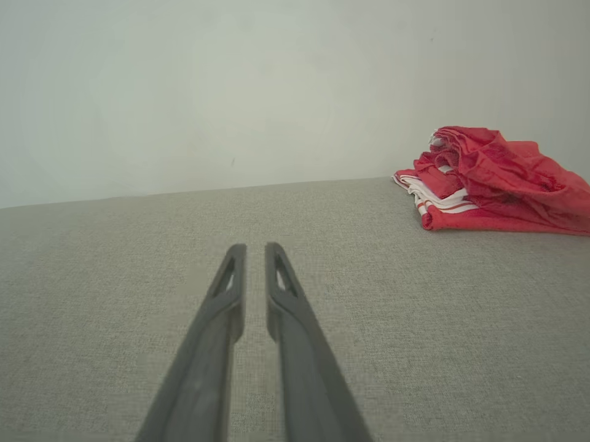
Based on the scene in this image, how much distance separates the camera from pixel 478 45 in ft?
1.87

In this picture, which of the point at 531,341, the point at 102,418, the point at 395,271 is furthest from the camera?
the point at 395,271

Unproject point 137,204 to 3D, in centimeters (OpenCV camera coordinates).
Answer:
(-24.5, -2.6, 45.1)

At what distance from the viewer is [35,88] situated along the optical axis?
1.903 feet

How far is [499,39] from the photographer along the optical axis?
56.8 centimetres

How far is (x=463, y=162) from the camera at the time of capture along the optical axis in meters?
0.34

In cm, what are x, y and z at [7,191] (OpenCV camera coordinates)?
(-71.5, -7.8, 67.4)

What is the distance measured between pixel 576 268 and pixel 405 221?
0.507ft

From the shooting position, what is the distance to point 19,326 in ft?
0.77

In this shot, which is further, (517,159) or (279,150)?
(279,150)

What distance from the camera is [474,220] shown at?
334mm

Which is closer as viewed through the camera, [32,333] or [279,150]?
[32,333]

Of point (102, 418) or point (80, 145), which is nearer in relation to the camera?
point (102, 418)

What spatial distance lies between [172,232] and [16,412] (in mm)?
221

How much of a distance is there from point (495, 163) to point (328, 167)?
366 millimetres

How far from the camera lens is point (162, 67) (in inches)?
22.56

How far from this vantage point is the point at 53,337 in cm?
22.5

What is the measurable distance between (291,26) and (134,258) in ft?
1.59

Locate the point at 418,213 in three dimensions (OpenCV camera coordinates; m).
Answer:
(0.146, -0.009, 0.374)

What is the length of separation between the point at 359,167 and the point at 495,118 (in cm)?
26.6

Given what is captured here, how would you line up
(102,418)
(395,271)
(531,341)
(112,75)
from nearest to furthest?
(102,418)
(531,341)
(395,271)
(112,75)

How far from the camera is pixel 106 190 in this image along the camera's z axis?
0.68 metres

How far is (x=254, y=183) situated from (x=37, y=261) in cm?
43.4
